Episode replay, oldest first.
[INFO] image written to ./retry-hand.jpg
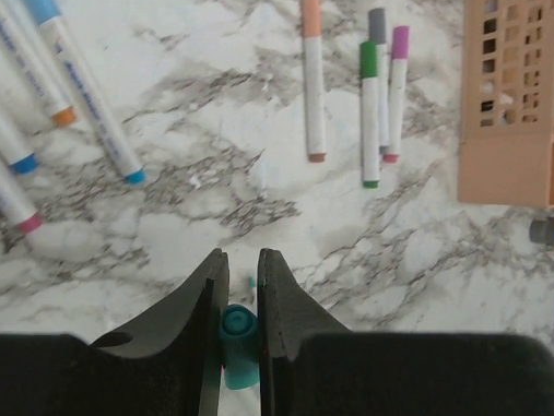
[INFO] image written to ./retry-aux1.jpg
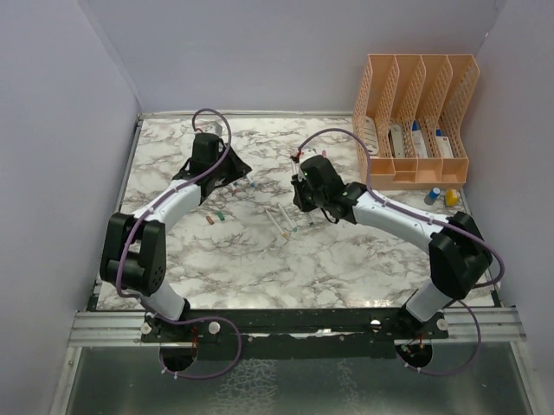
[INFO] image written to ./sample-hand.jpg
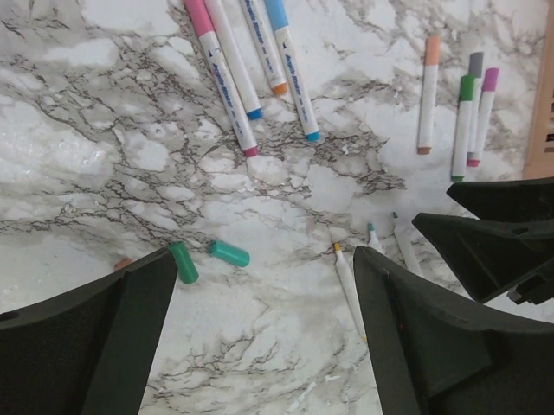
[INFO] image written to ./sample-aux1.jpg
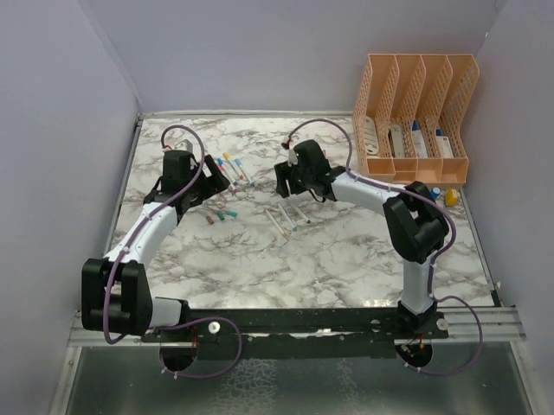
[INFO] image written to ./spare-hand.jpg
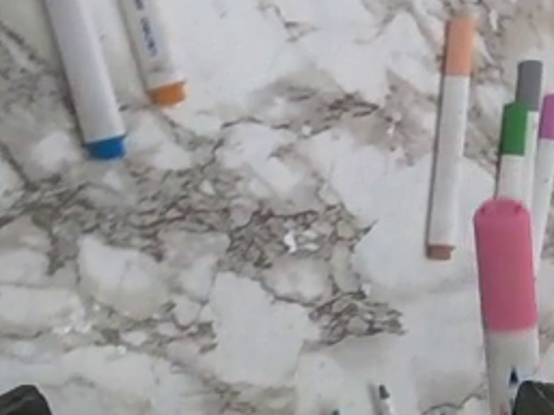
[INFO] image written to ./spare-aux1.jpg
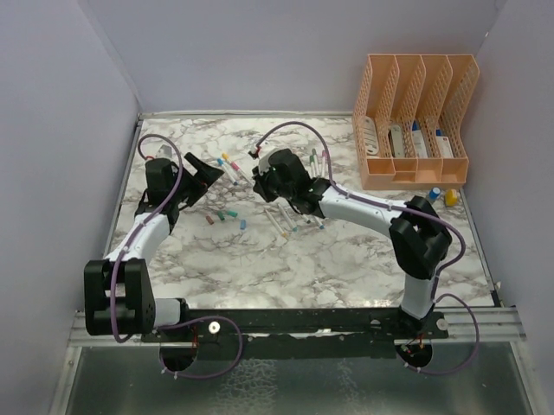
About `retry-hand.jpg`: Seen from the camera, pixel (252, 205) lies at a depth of 30.0 cm.
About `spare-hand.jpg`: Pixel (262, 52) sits 33.8 cm from the camera.
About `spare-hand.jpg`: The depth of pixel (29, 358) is 26.1 cm.
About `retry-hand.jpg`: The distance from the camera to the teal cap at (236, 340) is 11.8 cm.
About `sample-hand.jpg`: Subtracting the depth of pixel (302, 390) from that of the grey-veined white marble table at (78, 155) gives -10.3 cm.
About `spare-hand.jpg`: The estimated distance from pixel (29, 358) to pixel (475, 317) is 26.7 cm.
